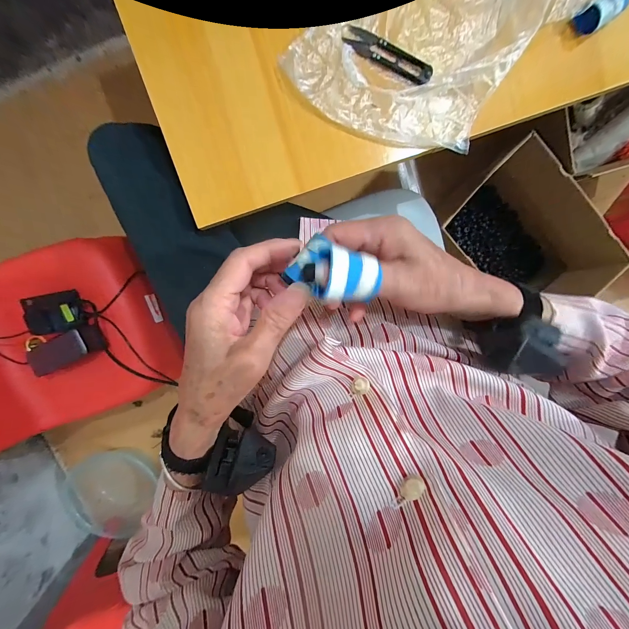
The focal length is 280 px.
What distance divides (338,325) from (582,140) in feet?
2.75

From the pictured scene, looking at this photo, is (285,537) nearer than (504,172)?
Yes

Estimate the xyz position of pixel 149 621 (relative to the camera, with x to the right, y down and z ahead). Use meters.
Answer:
(-0.120, 0.224, 0.204)

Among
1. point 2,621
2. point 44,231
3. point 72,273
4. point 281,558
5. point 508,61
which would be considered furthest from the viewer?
point 44,231

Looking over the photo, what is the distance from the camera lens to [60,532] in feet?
2.75

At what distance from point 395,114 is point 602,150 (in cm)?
68.9

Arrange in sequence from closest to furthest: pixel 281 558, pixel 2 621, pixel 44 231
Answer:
1. pixel 281 558
2. pixel 2 621
3. pixel 44 231

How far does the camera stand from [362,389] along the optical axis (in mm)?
210

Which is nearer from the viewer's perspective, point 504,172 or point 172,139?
point 172,139

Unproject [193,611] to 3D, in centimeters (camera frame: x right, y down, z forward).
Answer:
(-8.4, 20.7, 19.5)

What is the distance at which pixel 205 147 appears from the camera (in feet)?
1.06

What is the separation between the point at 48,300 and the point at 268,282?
51.6 centimetres

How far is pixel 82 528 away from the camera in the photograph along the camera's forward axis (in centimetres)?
89.6

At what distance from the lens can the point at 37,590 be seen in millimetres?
748

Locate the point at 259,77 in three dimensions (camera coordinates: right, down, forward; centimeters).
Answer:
(-6.2, -26.6, 31.3)

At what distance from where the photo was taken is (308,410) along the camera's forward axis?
0.735 ft

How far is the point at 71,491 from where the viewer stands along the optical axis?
0.90 m

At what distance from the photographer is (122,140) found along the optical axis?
1.146 ft

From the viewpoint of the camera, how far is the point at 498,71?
0.29 metres

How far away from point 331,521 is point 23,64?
1.22 metres

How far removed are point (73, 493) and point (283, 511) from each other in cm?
115.1

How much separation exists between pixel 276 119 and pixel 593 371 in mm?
391
